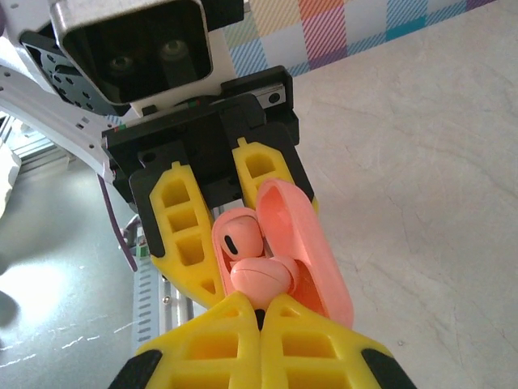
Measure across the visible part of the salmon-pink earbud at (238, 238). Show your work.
Real span ≈ 1.5 cm
Opposite edges: (220, 242), (261, 234)
Apparent span = √((261 − 220)² + (242 − 234)²) = 42 px
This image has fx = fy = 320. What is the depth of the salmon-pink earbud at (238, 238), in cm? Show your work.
Distance from the camera = focal length × real span / apparent span = 320 × 1.5 / 42 = 11.4 cm
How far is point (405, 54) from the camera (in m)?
0.59
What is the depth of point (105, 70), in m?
0.10
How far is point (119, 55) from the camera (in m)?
0.10
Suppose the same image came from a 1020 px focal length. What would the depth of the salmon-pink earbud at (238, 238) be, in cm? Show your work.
Distance from the camera = focal length × real span / apparent span = 1020 × 1.5 / 42 = 36.4 cm
